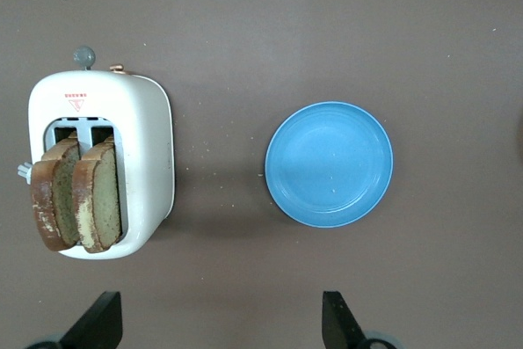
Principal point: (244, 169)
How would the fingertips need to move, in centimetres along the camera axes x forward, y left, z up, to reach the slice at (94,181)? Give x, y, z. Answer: (16.3, 13.4, 5.1)
